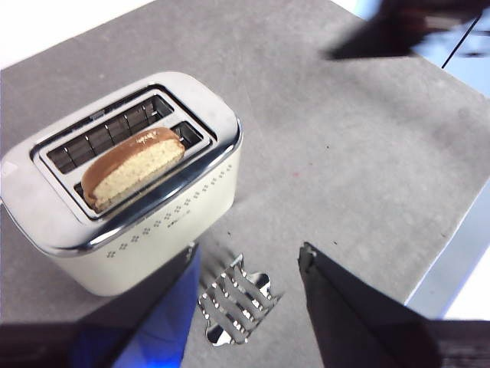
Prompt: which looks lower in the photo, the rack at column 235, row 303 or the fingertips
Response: The rack at column 235, row 303 is lower in the photo.

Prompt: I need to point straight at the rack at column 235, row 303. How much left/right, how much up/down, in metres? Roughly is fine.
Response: The offset is 0.02 m to the left and 0.25 m down.

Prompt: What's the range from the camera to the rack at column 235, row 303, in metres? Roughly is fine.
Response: The rack at column 235, row 303 sits about 0.48 m away.

